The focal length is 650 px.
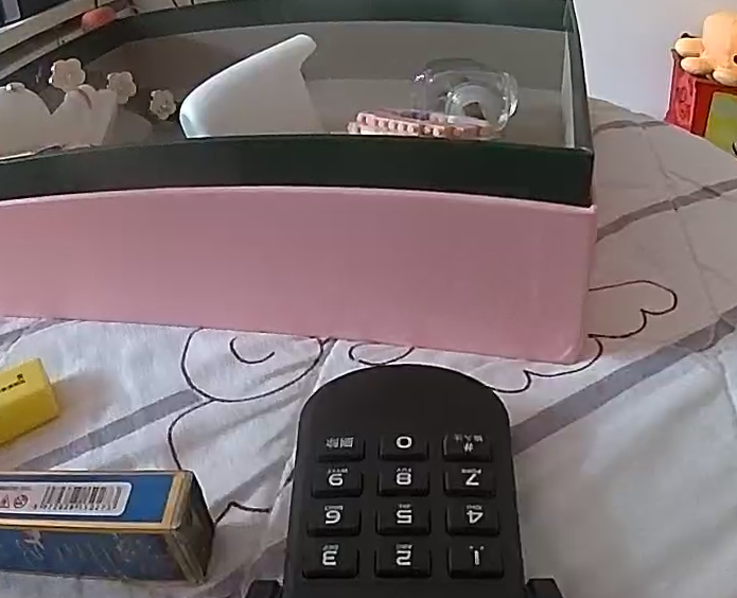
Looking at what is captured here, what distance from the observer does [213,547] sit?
0.413 feet

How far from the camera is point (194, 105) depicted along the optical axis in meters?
0.226

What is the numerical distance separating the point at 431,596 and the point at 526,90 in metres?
0.304

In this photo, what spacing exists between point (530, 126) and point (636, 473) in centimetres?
20.4

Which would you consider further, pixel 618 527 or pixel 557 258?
pixel 557 258

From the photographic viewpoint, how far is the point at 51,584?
0.394 feet

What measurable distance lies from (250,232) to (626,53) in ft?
3.929

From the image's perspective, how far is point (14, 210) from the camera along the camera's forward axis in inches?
7.14

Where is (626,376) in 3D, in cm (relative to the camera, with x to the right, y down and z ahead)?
(6.5, 1.8, 15.7)

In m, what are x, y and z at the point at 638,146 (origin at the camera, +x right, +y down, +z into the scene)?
(0.121, -0.074, 0.277)

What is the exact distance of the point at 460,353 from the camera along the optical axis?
6.73 inches

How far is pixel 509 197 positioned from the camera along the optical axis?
146mm

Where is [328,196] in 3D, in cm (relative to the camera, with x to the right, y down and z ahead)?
(-1.0, -2.5, 15.6)

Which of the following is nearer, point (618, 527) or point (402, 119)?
point (618, 527)

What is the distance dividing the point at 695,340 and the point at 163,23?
13.87 inches

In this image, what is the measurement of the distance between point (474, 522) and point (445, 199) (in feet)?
0.241

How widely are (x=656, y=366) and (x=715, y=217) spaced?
99 millimetres

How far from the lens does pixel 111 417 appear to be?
0.530 feet

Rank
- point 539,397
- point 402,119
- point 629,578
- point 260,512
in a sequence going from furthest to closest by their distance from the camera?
1. point 402,119
2. point 539,397
3. point 260,512
4. point 629,578

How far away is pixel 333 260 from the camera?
0.166m

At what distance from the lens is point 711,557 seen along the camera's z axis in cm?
11.1

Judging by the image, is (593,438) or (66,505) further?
(593,438)

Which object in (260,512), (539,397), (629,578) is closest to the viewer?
(629,578)
